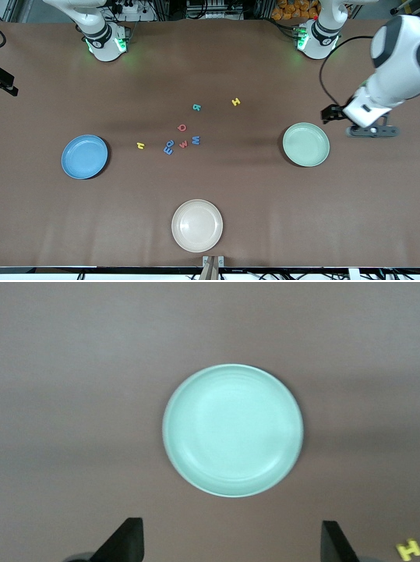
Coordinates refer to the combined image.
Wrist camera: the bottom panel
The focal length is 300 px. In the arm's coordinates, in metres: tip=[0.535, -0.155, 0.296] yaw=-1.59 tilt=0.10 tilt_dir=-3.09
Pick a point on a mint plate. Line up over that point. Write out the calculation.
Mint plate: pixel (233, 430)
Where the gripper would land: (243, 425)
Offset right in the picture ≈ -0.016 m
Offset up in the picture ≈ -0.007 m
Picture right, in the arm's axes = (cos(yaw), sin(yaw)) = (cos(-1.59), sin(-1.59)) = (-0.019, -1.000)
Picture up, in the arm's axes = (-sin(yaw), cos(yaw)) = (1.000, -0.019)
Move = offset right × picture right + offset up × picture up = -0.016 × (-0.019, -1.000) + (-0.007) × (1.000, -0.019) = (-0.007, 0.016) m
Target = tip + move = (0.535, -0.155) + (-0.007, 0.016) = (0.528, -0.139) m
Length of the move = √((-0.007)² + 0.016²) = 0.017 m
Lined up to begin with (within 0.02 m)? 0.017 < 0.02, so yes
